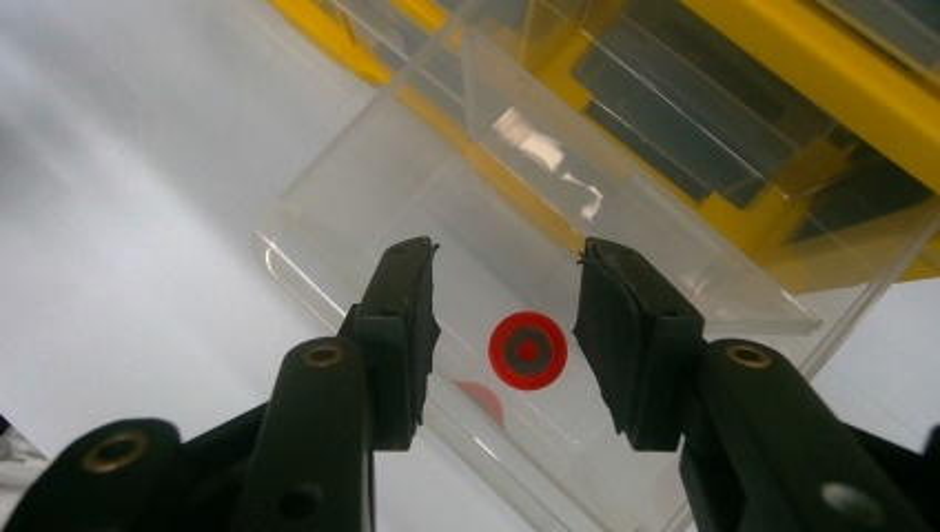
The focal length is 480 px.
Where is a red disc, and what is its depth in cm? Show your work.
Position in the image: (526, 340)
Edges: (528, 311), (528, 389)
Size in pixels = 389 − 311 = 78 px
Actual size ≈ 2.9 cm
Depth = focal length × actual size / size in pixels = 480 × 2.9 / 78 = 17.8 cm
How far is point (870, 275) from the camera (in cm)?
11.6
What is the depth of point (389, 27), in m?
0.222
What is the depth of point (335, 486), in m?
0.050
